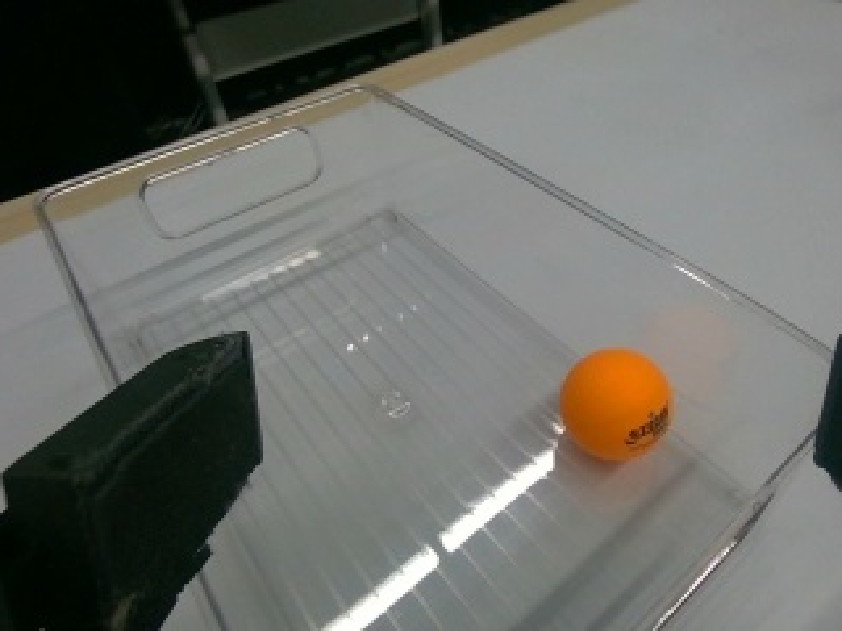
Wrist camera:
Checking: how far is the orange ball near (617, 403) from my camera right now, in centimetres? 19.4 centimetres.
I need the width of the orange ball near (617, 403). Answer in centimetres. Maybe 3.8 centimetres.
